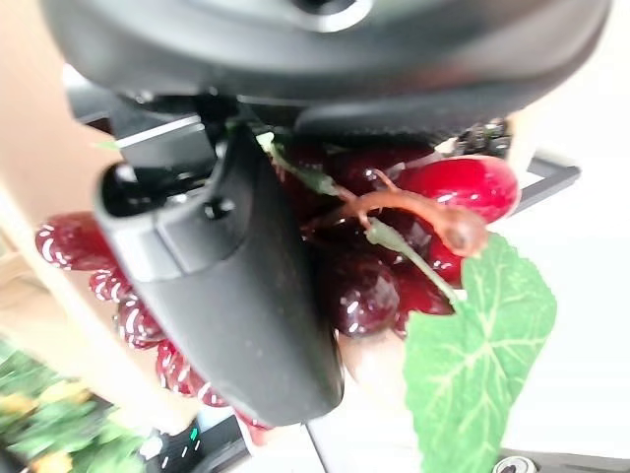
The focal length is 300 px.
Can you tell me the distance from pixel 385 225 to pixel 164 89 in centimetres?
5.8

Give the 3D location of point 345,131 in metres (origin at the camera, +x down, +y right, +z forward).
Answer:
(-0.024, 0.006, 0.062)

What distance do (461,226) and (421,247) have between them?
1.3 centimetres

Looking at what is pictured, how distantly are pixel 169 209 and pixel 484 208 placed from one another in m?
0.078

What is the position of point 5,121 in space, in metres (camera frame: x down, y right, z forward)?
(-0.048, -0.122, 0.114)

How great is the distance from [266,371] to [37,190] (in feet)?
0.445

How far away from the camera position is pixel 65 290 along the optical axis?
0.479 feet

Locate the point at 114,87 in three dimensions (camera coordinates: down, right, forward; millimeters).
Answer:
(-24, -31, 45)

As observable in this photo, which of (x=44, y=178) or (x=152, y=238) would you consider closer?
(x=152, y=238)

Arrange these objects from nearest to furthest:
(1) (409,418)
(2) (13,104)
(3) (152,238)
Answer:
(3) (152,238), (1) (409,418), (2) (13,104)

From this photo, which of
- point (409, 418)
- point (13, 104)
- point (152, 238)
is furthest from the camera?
point (13, 104)

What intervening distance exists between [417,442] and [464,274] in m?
0.047

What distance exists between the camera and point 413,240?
0.085 m

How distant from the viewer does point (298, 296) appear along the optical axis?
6.9cm

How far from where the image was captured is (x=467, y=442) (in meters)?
0.074

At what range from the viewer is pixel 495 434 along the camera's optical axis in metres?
0.076

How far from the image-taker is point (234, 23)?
36mm

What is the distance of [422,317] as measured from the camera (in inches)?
3.14

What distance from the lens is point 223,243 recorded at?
5.3cm

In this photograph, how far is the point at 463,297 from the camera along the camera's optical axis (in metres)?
0.084

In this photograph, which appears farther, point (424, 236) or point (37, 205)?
point (37, 205)

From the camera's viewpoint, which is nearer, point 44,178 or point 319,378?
point 319,378
